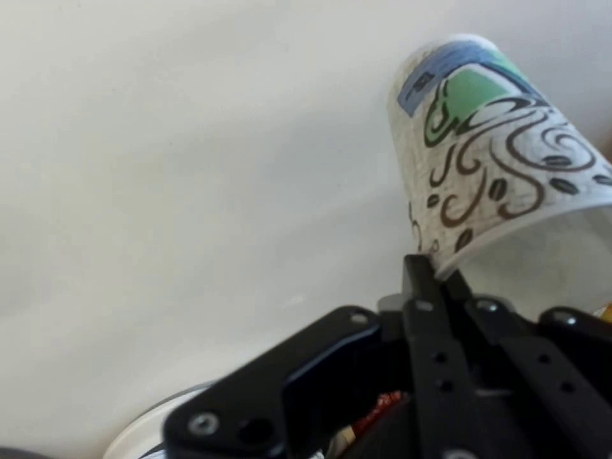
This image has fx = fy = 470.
(1) what's the gap in depth from the spot at (158, 132) to the spot at (219, 281)
Solution: 76 mm.
(2) Judge whether the spot at (235, 157) lies more than 100 mm away from the camera.
Solution: Yes.
(3) The spot at (235, 157) from the spot at (339, 108), distance?
Solution: 67 mm.
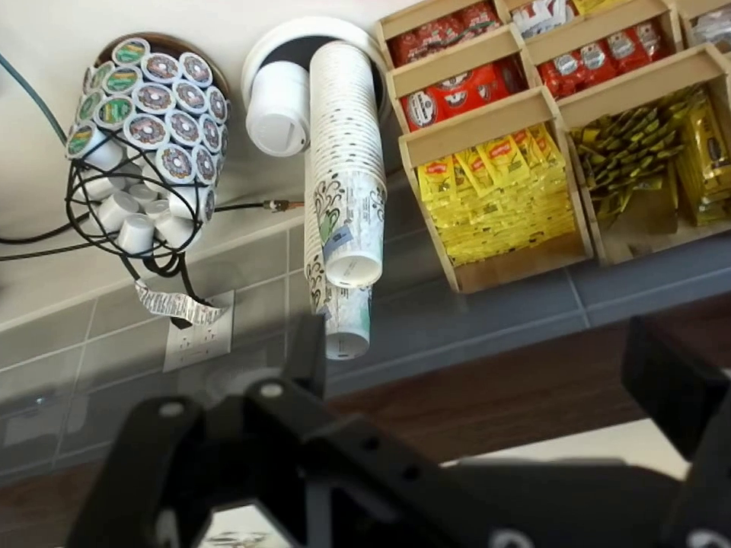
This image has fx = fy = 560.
(4) Judge whether the spot at (499, 228) lies more than 290 mm away from the camera.
Solution: Yes.
(5) The spot at (593, 106) from the spot at (633, 460), distance?
Solution: 415 mm.
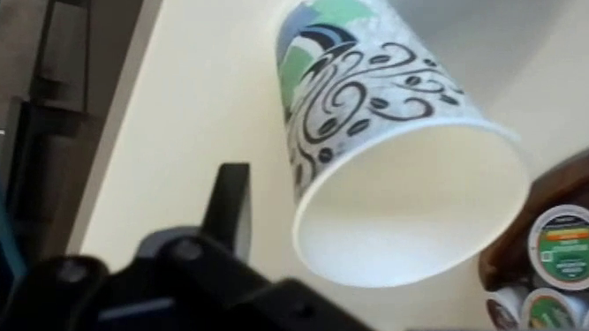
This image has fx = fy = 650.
(6) Judge whether the spot at (171, 309) lies more than 200 mm away from the camera.
Solution: No.
(7) The spot at (432, 8) from the spot at (283, 64), distance?
Solution: 84 mm.
